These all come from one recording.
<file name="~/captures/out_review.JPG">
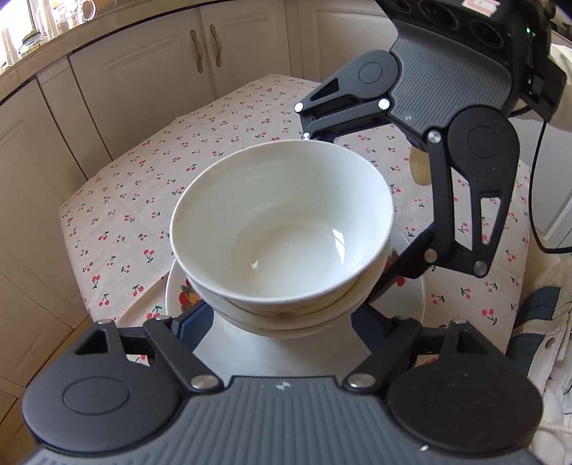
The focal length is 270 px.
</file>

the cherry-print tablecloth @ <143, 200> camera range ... 12.6 inches.
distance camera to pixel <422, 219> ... 10.0 inches.
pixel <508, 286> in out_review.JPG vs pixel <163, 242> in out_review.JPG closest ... Pixel <508, 286> in out_review.JPG.
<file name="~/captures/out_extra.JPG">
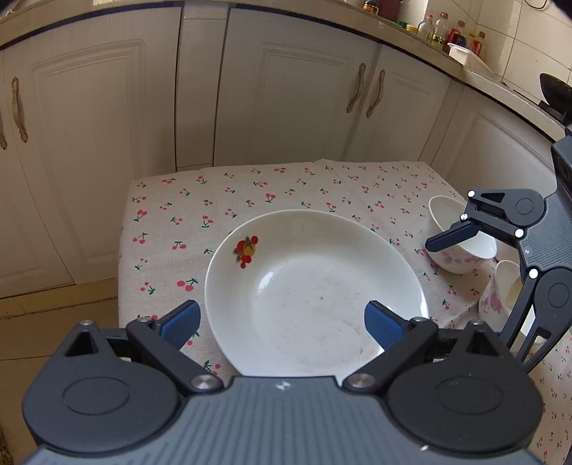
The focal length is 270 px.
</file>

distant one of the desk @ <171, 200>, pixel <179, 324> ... The desk @ <171, 200>.
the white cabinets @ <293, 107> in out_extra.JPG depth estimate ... 22.2 inches.
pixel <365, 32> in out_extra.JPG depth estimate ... 16.8 inches.
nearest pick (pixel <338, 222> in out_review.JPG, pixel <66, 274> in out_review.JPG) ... Pixel <338, 222> in out_review.JPG.
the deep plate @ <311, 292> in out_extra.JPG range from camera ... 9.1 inches.
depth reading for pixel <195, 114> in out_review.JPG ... 18.2 inches.
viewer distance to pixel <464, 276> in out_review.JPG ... 8.3 inches.
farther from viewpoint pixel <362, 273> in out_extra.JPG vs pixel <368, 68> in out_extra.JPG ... Pixel <368, 68> in out_extra.JPG.
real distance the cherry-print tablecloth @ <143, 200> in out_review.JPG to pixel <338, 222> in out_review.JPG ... 11.0 inches.
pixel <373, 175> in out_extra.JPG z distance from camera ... 16.1 inches.
